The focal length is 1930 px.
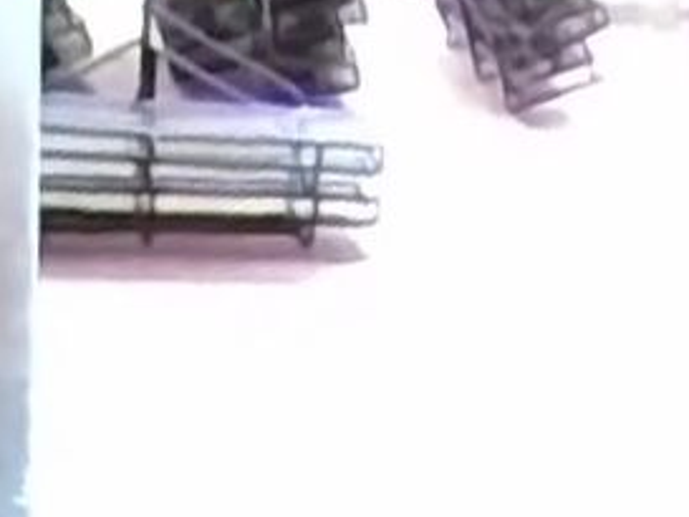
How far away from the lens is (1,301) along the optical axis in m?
1.098

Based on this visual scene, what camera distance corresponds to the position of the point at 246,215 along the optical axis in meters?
2.771

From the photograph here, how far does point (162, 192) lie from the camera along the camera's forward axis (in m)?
2.756

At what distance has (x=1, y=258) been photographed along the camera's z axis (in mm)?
1144

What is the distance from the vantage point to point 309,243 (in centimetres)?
276.6

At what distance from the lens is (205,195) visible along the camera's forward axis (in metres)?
2.773

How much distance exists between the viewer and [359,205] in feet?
9.306

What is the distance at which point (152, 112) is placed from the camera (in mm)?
2883
